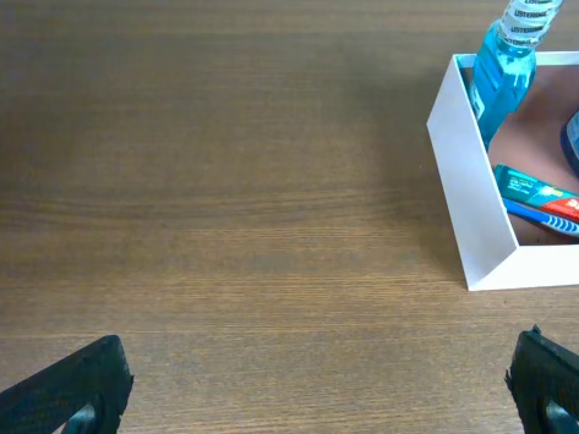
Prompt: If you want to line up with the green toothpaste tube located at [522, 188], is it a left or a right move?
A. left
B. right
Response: B.

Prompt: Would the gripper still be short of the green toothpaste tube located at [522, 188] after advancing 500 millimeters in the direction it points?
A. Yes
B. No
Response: B.

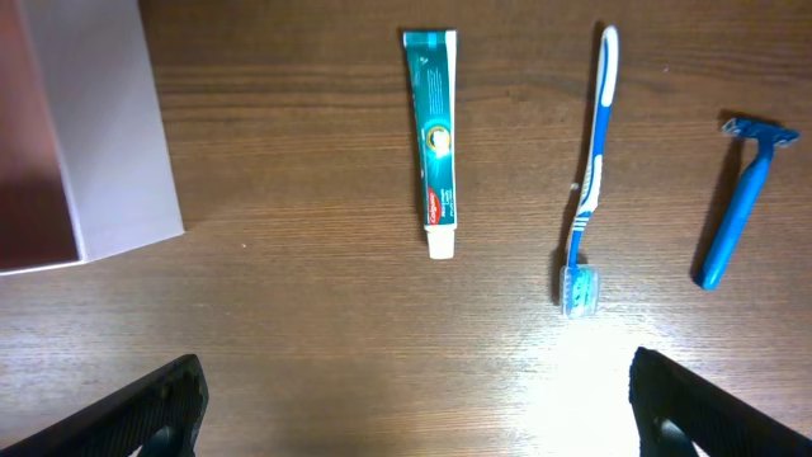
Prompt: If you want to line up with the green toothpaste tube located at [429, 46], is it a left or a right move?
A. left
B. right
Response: B.

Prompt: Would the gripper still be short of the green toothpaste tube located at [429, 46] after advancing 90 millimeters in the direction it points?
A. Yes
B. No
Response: A.

